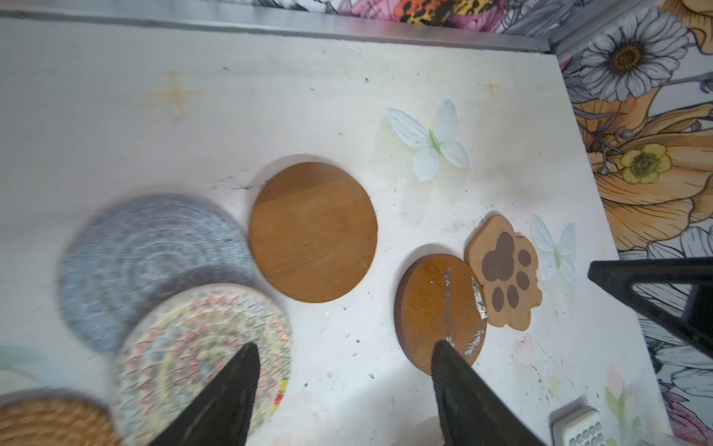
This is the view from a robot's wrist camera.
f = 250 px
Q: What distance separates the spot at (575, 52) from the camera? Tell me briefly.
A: I'd estimate 46.9 cm.
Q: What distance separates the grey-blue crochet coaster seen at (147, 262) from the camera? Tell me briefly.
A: I'd estimate 16.5 cm.
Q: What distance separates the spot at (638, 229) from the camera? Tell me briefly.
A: I'd estimate 44.6 cm.
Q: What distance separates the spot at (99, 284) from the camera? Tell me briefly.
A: I'd estimate 15.4 cm.
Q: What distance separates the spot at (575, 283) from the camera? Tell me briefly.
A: I'd estimate 35.8 cm.
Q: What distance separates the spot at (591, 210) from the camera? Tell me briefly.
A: I'd estimate 40.6 cm.
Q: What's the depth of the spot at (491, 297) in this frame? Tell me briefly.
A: Looks like 27.9 cm.
